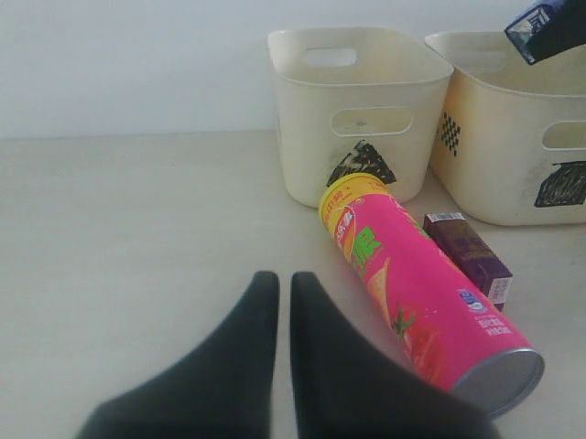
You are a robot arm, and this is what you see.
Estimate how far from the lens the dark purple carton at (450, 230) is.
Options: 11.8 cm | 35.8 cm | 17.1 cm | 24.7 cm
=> 35.8 cm
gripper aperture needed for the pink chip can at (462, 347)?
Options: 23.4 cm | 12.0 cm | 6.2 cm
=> 6.2 cm
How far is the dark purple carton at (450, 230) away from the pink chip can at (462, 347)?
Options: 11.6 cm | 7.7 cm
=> 11.6 cm
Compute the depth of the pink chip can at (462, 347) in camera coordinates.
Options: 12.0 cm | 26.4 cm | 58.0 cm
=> 26.4 cm
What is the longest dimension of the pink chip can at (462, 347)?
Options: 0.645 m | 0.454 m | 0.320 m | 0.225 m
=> 0.225 m
